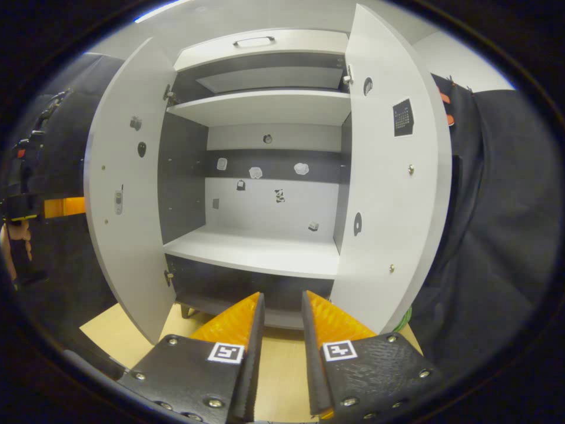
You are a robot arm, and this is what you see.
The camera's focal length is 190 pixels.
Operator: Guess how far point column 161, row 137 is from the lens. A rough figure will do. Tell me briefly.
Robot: 15 inches or so.
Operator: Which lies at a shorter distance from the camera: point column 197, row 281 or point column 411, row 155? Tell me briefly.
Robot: Going with point column 411, row 155.
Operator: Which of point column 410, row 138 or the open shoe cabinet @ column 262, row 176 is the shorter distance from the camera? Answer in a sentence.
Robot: Point column 410, row 138 sits closer.
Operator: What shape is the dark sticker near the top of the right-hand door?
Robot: Roughly rectangular
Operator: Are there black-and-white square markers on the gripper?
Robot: Yes, one on each side
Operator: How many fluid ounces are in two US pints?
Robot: Two US pints are 32 US fluid ounces.
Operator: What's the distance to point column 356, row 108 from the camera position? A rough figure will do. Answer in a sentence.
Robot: Its depth is about 10 inches.
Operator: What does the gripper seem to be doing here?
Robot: It seems to be facing a white cabinet, perhaps to open or close its doors or put something inside.
